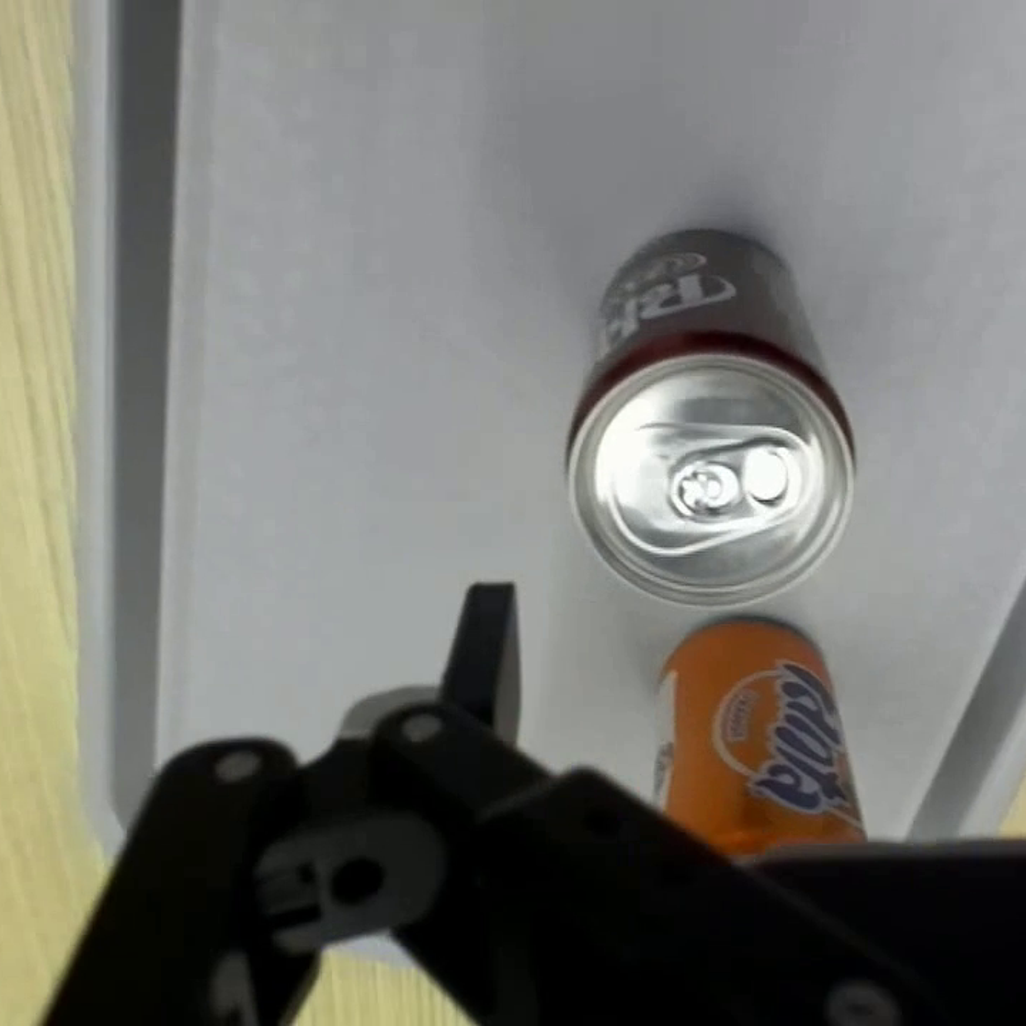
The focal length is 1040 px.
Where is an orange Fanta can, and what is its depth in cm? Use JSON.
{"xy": [755, 781], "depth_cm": 26.1}
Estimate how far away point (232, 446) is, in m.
0.320
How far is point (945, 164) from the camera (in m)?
0.270
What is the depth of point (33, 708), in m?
0.374
